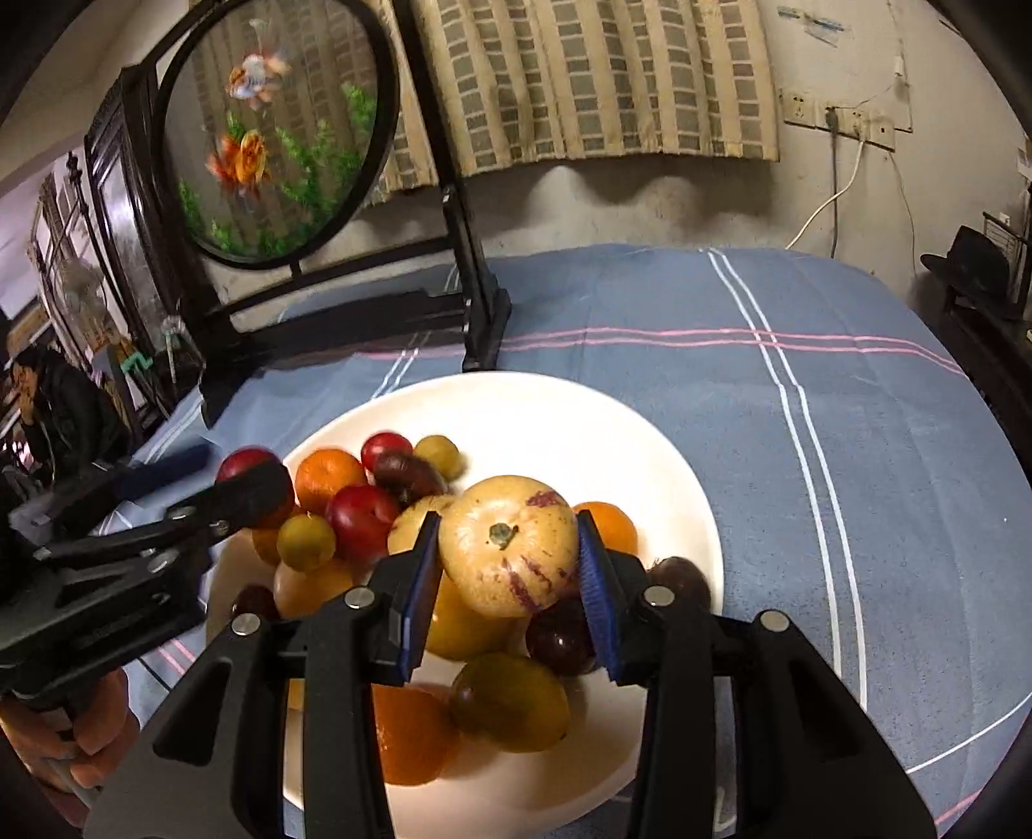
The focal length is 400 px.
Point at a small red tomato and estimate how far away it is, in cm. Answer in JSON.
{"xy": [360, 514], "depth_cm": 17.5}
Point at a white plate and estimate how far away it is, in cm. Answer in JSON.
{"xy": [560, 432], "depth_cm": 21.8}
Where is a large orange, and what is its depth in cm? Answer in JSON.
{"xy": [327, 470], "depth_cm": 20.6}
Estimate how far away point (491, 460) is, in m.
0.227
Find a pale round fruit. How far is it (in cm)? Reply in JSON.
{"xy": [507, 540], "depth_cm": 9.7}
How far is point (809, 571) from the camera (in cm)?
13.1
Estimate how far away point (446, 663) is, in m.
0.147
